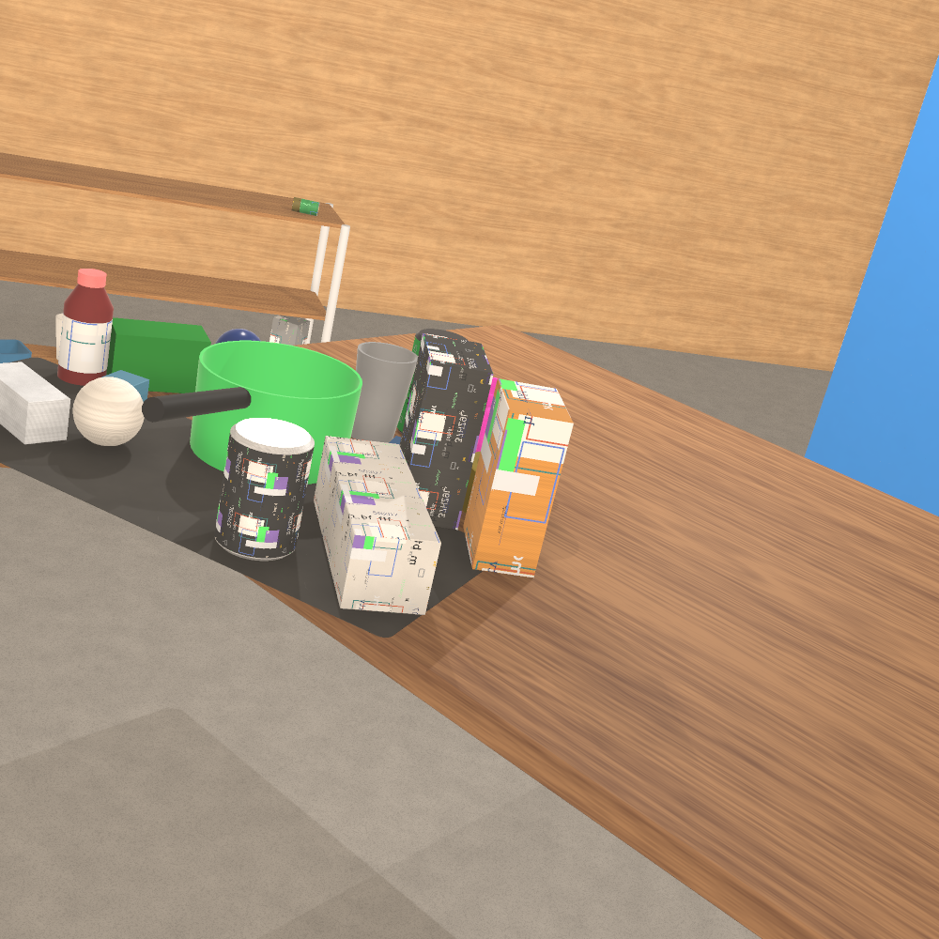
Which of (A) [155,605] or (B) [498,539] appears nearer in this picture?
(B) [498,539]

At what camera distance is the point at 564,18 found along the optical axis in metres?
4.658

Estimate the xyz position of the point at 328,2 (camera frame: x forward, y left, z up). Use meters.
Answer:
(4.411, 0.493, 1.628)

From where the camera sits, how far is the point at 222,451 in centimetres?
127.4

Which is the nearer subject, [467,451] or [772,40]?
[467,451]

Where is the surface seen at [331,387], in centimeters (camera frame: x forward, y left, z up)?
(139.1, 15.1, 9.0)

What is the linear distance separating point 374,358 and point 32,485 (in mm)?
1807

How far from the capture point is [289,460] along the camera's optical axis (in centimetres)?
108.5

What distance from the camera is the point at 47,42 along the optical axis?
13.854 ft

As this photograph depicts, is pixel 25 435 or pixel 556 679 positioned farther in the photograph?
pixel 25 435

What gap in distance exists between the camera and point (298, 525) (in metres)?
1.132

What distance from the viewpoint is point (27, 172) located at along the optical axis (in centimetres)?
279.1

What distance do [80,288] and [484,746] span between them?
4.203 ft

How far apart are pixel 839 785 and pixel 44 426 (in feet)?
2.646

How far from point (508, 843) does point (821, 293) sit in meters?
3.896

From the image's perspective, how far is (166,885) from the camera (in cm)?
184.8

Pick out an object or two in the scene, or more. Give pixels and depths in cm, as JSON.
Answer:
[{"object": "ball", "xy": [108, 411], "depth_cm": 123.6}, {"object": "bottle", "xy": [85, 330], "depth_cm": 139.0}]

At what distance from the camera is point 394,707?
2407 mm
